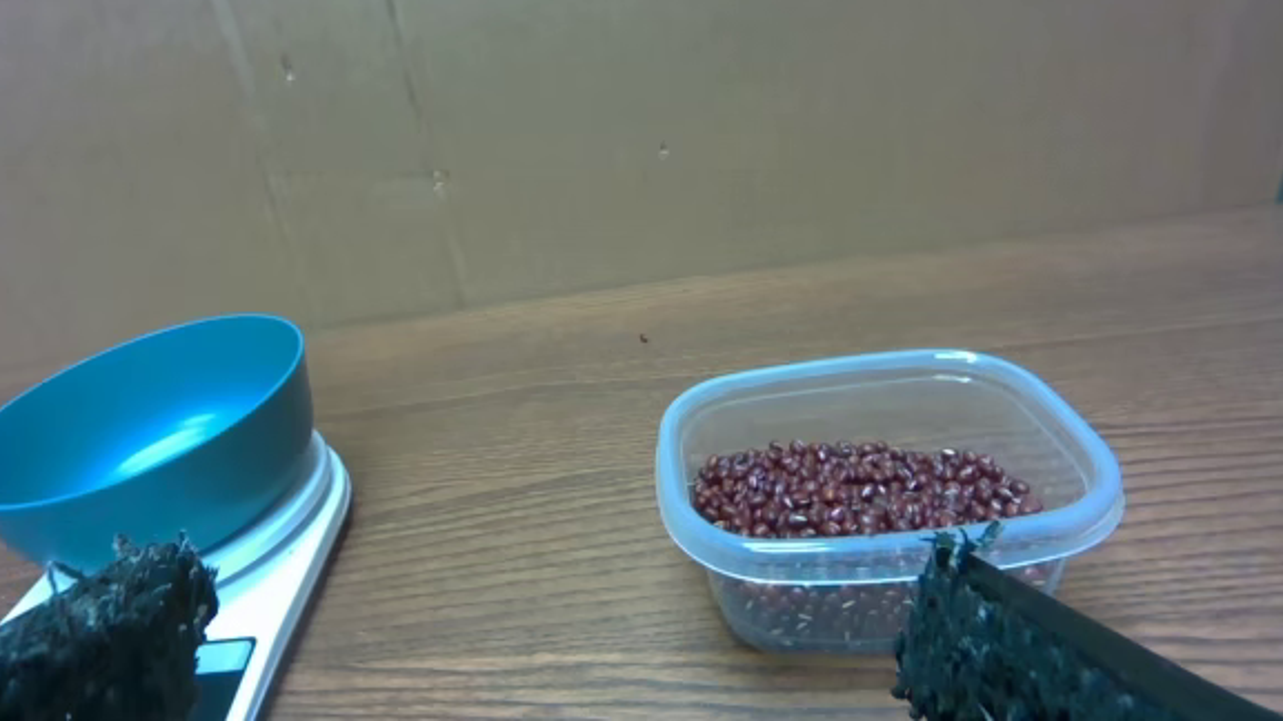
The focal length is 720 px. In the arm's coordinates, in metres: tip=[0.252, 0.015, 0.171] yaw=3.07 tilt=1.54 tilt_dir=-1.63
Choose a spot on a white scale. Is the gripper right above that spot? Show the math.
White scale: pixel (267, 561)
Where the gripper would land: below the image
Offset right in the image ≈ -0.179 m
Offset up in the image ≈ 0.189 m
Image right, in the arm's axes = (cos(yaw), sin(yaw)) = (cos(3.07), sin(3.07)) = (-0.997, 0.072)
Image up, in the arm's axes = (-sin(yaw), cos(yaw)) = (-0.072, -0.997)
Move = offset right · image right + offset up · image up = -0.179 · (-0.997, 0.072) + 0.189 · (-0.072, -0.997) = (0.165, -0.201) m
Target = tip + move = (0.252, 0.015) + (0.165, -0.201) = (0.417, -0.186) m
Distance to move = √(0.165² + (-0.201)²) = 0.260 m
Lined up (within 0.02 m)? 0.260 ≥ 0.02, so no
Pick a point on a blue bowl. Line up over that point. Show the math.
Blue bowl: pixel (154, 397)
Where the gripper would land: below the image
Offset right in the image ≈ -0.274 m
Offset up in the image ≈ 0.289 m
Image right, in the arm's axes = (cos(yaw), sin(yaw)) = (cos(3.07), sin(3.07)) = (-0.997, 0.072)
Image up, in the arm's axes = (-sin(yaw), cos(yaw)) = (-0.072, -0.997)
Move = offset right · image right + offset up · image up = -0.274 · (-0.997, 0.072) + 0.289 · (-0.072, -0.997) = (0.252, -0.308) m
Target = tip + move = (0.252, 0.015) + (0.252, -0.308) = (0.504, -0.293) m
Distance to move = √(0.252² + (-0.308)²) = 0.398 m
Already lined up (within 0.02 m)? 0.398 ≥ 0.02, so no
